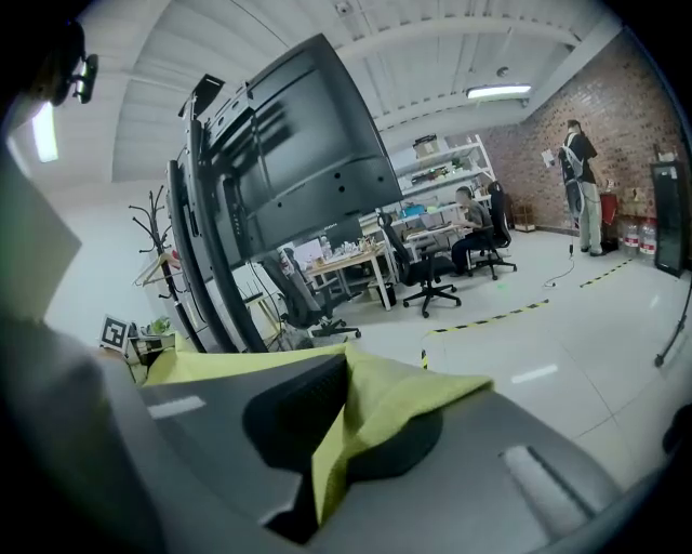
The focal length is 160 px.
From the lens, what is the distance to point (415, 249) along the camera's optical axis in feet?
7.52

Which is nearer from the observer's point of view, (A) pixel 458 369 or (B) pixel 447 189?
(A) pixel 458 369

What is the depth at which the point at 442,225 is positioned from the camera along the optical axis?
2.08m

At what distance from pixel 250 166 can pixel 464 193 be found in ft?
7.46

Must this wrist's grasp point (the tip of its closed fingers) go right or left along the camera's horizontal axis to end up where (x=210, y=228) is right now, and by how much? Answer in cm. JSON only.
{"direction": "left", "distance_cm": 34.5}

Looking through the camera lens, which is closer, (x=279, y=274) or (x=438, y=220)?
(x=279, y=274)

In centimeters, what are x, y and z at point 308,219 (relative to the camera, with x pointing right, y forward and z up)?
(-8.4, 33.5, 12.0)

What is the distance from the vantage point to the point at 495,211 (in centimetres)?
144.2

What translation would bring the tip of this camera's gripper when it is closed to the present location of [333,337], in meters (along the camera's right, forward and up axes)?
(-0.149, 1.620, -0.630)

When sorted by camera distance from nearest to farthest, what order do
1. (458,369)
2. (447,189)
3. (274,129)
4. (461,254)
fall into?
(274,129)
(458,369)
(461,254)
(447,189)

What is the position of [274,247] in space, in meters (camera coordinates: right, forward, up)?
(-0.196, 0.411, 0.074)

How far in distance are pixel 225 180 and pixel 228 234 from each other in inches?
6.79

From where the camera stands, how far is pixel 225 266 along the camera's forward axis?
1.198 ft

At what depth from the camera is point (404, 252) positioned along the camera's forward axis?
1.59 metres

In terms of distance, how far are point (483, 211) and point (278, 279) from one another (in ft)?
7.54

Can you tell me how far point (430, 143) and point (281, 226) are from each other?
289.5 centimetres

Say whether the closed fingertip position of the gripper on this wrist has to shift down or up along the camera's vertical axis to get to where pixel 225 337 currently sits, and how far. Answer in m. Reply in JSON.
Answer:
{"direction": "down", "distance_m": 0.164}

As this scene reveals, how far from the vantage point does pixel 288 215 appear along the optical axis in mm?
348

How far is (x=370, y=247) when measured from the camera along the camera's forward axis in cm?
206.1

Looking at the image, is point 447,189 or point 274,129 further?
point 447,189

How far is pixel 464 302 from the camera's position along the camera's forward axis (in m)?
1.46

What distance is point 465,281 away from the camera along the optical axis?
1831 mm

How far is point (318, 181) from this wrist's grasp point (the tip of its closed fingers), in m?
0.33

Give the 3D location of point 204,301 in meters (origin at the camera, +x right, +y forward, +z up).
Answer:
(-0.479, 0.442, -0.089)

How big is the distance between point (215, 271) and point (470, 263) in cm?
254.0

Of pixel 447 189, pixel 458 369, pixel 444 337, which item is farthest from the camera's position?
pixel 447 189

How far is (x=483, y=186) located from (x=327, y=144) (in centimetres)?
292.1
